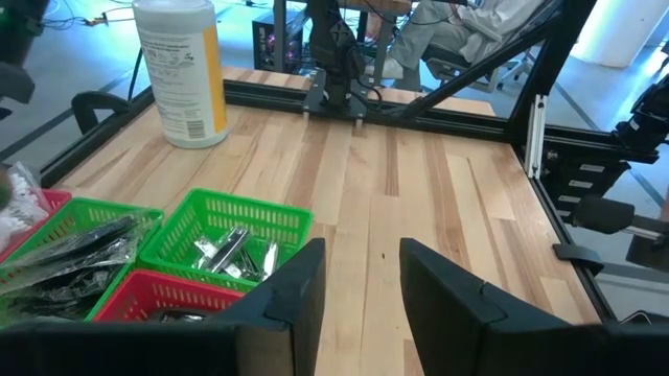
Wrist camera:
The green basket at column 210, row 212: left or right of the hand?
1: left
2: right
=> 1: left
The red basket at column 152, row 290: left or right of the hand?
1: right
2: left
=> 2: left
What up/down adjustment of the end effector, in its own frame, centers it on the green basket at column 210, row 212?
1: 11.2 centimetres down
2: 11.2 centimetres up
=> 1: 11.2 centimetres down
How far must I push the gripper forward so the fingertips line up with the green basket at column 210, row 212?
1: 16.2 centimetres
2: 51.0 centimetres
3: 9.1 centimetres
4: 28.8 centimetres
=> 4: 28.8 centimetres
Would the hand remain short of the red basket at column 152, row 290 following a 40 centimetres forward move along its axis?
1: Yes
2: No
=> 2: No
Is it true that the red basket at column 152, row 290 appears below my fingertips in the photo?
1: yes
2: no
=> 1: yes
